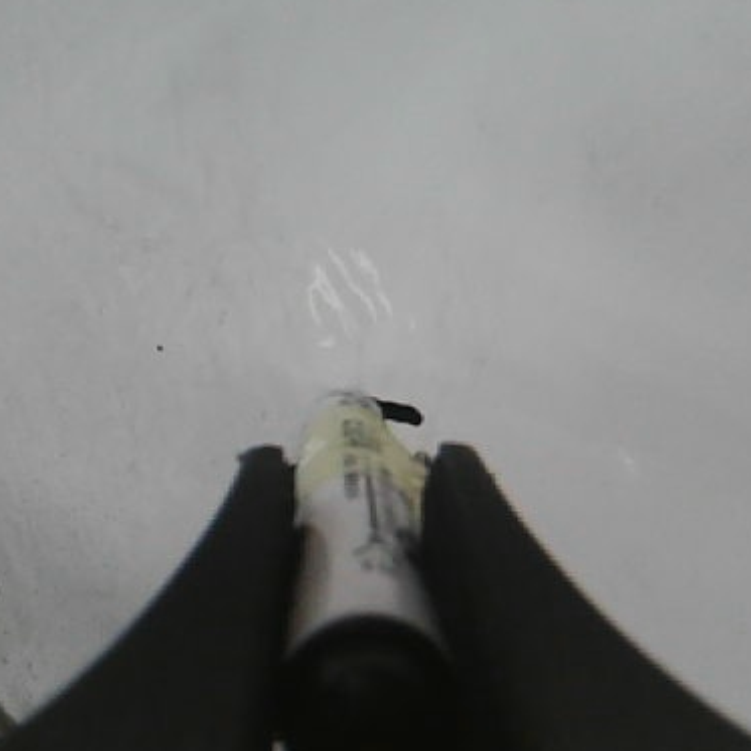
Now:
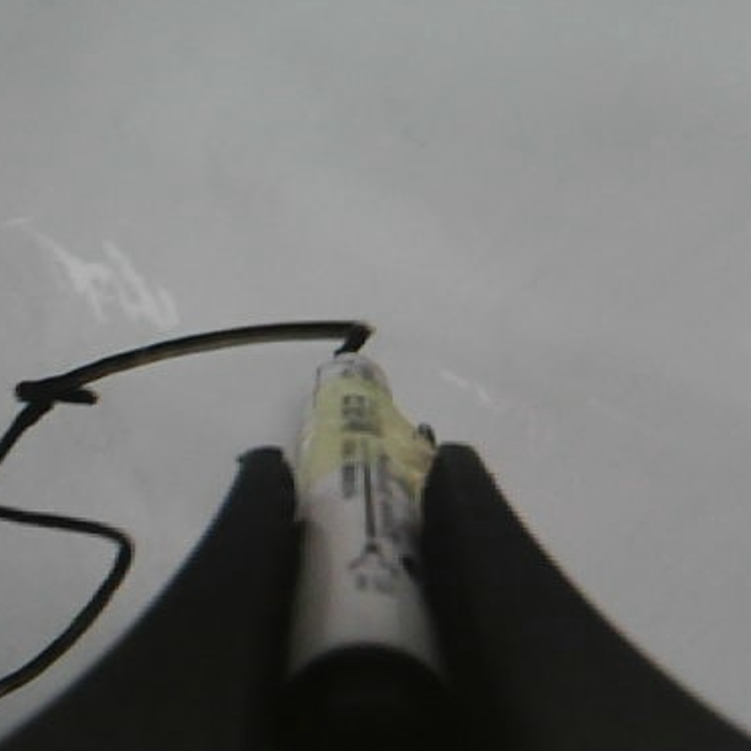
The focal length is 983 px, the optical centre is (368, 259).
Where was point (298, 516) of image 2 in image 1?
on the gripper
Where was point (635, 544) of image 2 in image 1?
out of view
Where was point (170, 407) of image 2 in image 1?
[511, 447]
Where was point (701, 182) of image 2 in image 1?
out of view
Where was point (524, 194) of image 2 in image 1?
out of view
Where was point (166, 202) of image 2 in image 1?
[528, 207]
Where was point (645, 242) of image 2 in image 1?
out of view
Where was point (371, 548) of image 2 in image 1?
moved
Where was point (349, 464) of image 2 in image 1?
moved
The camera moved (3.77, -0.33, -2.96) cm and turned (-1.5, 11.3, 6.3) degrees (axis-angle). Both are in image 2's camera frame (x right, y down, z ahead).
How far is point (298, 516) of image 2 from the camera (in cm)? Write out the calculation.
Match in image 1: it moves with the camera, so can't triangulate
Depth by eye ≈ 9.9 cm
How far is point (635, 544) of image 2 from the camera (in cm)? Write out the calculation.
Match in image 1: out of view, so can't triangulate
Depth by eye ≈ 18.6 cm
